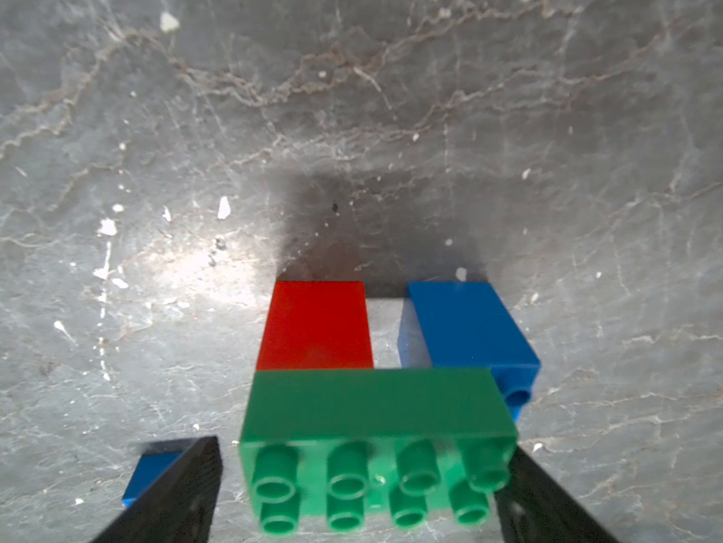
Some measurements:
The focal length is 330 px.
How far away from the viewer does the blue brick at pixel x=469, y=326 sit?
Somewhere near 10.6 cm.
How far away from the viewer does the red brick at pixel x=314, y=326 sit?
Somewhere near 10.4 cm.
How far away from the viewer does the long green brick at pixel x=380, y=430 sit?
Somewhere near 7.4 cm.
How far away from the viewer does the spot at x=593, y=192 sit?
Somewhere near 11.0 cm.
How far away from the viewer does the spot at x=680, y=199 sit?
Somewhere near 11.4 cm.
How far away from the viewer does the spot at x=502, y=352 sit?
Somewhere near 9.8 cm.
